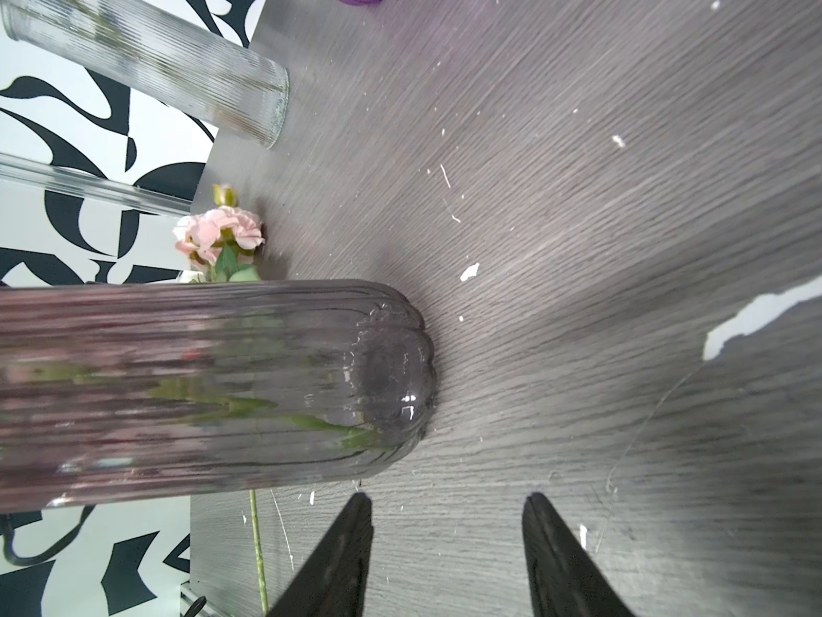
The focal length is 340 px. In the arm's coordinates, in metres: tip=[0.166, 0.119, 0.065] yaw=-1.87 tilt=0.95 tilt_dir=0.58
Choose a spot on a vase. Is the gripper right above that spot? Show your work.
Vase: at (150, 391)
Going straight down, the gripper lands at: (559, 457)
Error right in the picture: about -0.103 m
Error up in the picture: about 0.026 m
Picture right, in the arm's axes = (cos(yaw), sin(yaw)) = (cos(-1.87), sin(-1.87)) = (-0.295, -0.956)
Picture up, in the arm's axes = (-sin(yaw), cos(yaw)) = (0.956, -0.295)
Move = error right * picture right + error up * picture up = -0.103 * (-0.295, -0.956) + 0.026 * (0.956, -0.295) = (0.055, 0.091) m
Goal = tip + move = (0.166, 0.119) + (0.055, 0.091) = (0.221, 0.210) m
Length of the move = sqrt(0.055^2 + 0.091^2) = 0.106 m
Lined up (within 0.02 m)? 0.106 >= 0.02, so no
